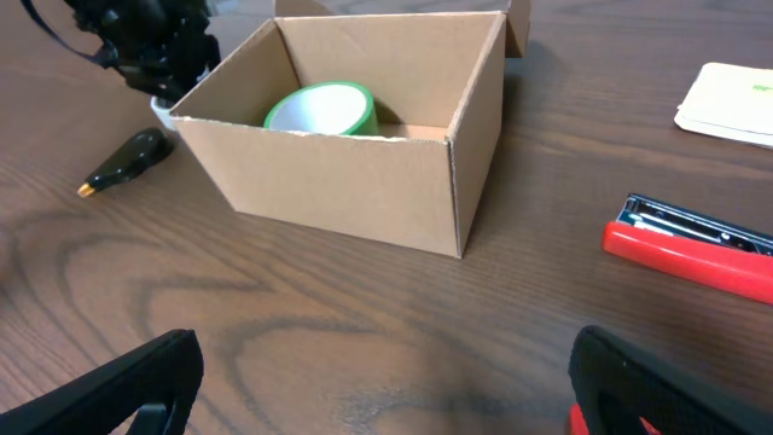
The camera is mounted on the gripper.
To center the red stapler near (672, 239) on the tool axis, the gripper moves 6.3 inches right and 1.2 inches down.
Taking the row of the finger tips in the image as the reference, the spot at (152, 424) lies below it.
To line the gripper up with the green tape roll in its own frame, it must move 0.7 inches up.
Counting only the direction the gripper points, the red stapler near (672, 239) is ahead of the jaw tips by 4.7 inches.
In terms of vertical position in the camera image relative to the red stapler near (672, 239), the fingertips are further down.
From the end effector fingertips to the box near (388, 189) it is 5.3 inches.
